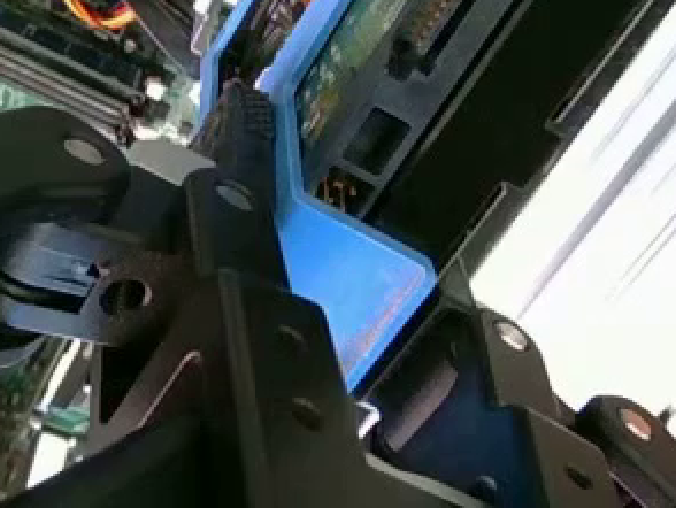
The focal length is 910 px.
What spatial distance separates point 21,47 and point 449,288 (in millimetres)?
289

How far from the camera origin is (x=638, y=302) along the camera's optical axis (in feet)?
1.630

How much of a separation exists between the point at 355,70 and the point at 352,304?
0.036m

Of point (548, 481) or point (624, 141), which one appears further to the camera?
point (624, 141)

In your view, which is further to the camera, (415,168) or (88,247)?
(415,168)

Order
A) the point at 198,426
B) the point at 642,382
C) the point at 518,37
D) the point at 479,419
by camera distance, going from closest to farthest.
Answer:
1. the point at 198,426
2. the point at 479,419
3. the point at 518,37
4. the point at 642,382

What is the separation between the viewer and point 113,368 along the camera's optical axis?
110mm

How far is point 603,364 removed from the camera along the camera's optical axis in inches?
20.30

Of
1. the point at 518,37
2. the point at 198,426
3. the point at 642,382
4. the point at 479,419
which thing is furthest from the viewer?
the point at 642,382

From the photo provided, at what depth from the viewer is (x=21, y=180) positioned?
3.86 inches

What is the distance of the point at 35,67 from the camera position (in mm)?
375

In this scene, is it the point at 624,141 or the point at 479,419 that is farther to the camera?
the point at 624,141

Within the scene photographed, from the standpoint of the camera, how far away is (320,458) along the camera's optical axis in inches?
3.16

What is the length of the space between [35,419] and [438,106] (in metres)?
0.317

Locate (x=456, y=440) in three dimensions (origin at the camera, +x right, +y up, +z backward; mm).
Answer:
(15, -24, -117)

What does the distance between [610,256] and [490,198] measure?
1.170ft

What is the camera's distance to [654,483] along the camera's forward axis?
115 millimetres

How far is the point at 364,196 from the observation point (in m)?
0.146

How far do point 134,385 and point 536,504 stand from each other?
0.153 feet

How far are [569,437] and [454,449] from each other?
0.017 metres

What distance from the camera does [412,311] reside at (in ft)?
0.440

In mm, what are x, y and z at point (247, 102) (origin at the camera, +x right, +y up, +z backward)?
(-16, 26, -157)

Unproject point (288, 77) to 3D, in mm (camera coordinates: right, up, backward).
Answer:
(-9, 32, -164)
